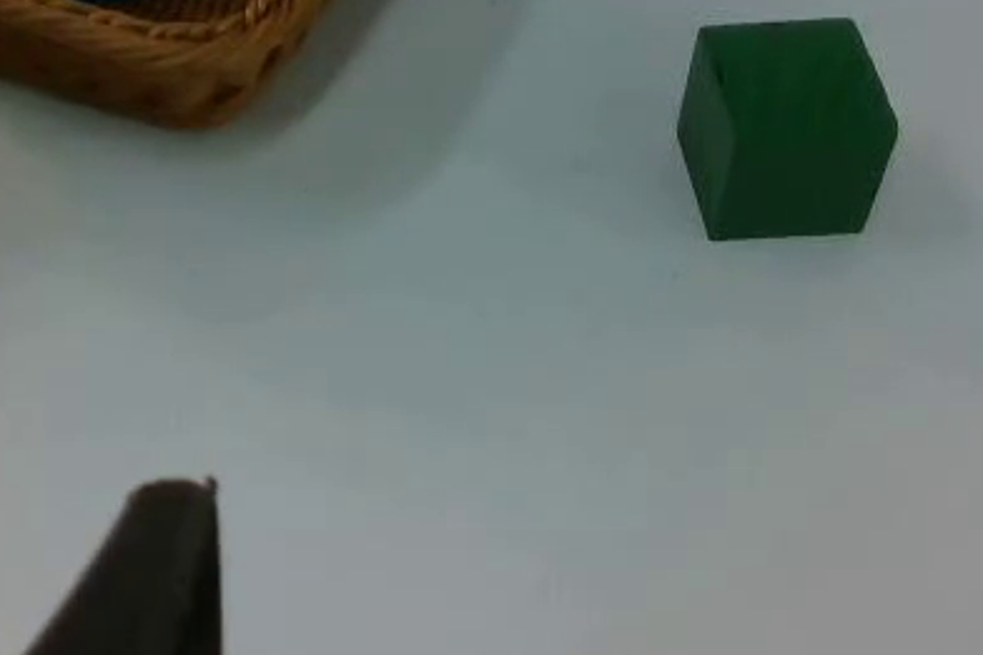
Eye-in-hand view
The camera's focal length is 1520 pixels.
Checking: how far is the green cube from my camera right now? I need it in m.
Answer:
about 0.457 meters
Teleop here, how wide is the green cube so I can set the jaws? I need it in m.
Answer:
about 0.070 meters
